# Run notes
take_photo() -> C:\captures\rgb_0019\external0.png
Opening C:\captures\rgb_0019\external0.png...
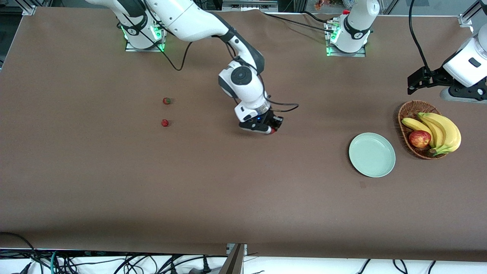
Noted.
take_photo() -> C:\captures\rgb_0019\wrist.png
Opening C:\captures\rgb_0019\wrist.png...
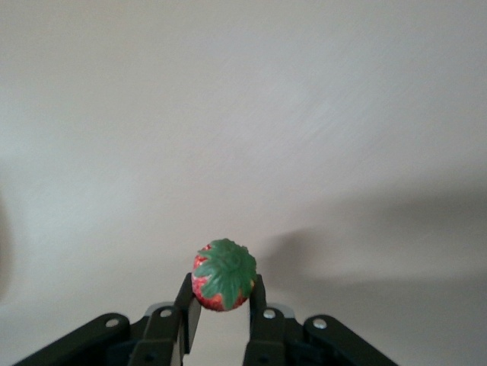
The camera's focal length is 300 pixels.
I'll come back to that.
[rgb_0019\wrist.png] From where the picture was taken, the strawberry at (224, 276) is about 13.6 centimeters away.
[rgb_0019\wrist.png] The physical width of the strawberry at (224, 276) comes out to 3.0 centimeters.
